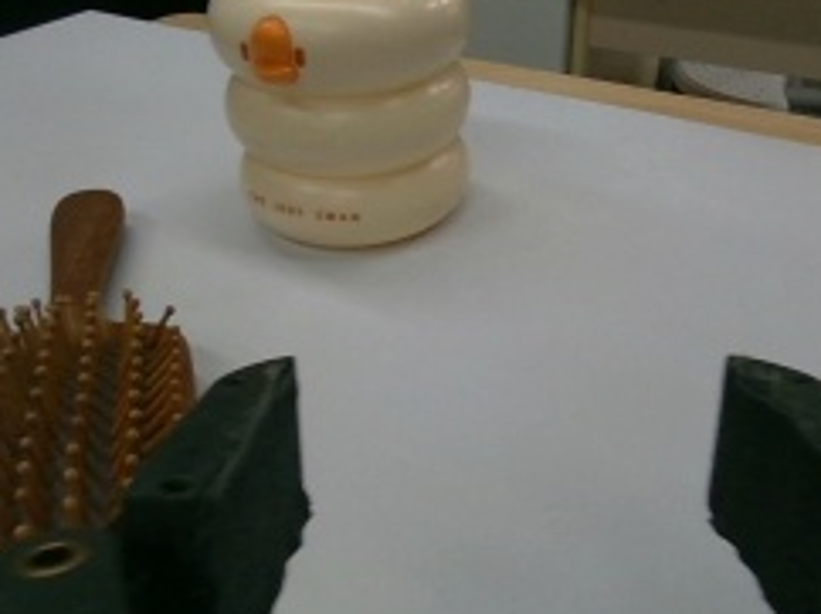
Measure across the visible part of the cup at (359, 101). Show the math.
True span ≈ 9.7 cm
Opposite edges: (225, 101), (466, 101)
Span in the image = 466 - 225 = 241 px
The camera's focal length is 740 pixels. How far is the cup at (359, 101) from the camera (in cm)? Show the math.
Depth = focal length · true span / span in the image = 740 · 9.7 / 241 = 29.8 cm
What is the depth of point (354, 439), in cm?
22.9
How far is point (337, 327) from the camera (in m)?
0.274
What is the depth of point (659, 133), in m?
0.403
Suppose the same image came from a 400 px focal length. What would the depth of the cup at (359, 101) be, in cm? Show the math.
Depth = focal length · true span / span in the image = 400 · 9.7 / 241 = 16.1 cm
